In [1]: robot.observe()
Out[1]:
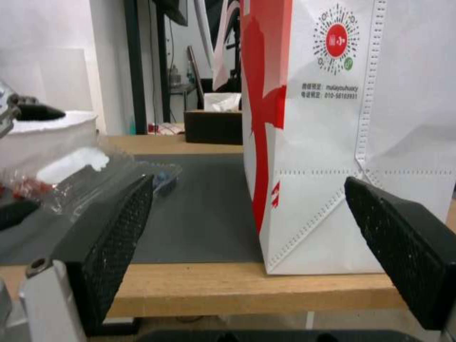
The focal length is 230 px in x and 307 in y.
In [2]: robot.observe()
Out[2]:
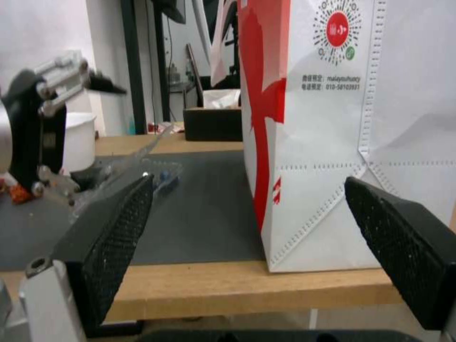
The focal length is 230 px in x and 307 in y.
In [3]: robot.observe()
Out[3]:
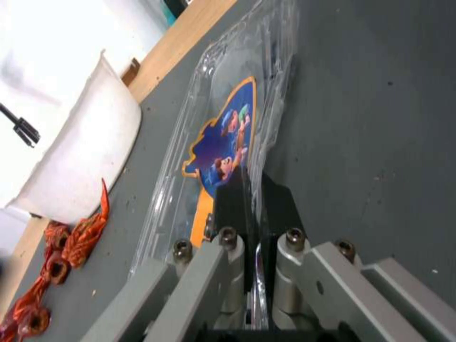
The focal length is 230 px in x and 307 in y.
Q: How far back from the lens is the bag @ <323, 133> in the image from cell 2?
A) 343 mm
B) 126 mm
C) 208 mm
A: C
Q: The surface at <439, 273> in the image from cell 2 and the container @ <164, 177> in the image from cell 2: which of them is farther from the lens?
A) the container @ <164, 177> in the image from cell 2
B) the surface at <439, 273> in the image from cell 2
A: A
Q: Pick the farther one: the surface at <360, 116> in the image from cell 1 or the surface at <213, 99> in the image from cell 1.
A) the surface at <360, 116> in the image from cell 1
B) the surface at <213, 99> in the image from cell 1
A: B
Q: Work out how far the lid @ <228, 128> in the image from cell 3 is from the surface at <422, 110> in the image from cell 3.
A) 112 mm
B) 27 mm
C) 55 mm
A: A
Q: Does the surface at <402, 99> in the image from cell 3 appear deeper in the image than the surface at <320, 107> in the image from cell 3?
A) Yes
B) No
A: B
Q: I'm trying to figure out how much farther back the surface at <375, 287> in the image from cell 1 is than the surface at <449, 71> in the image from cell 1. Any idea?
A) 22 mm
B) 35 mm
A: B
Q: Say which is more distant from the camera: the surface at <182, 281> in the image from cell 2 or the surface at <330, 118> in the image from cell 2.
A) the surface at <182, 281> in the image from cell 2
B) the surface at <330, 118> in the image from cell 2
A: A
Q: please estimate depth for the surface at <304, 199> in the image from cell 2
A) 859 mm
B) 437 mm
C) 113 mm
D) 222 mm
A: D
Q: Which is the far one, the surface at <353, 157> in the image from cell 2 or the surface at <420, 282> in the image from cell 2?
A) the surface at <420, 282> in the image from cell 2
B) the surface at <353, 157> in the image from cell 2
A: B
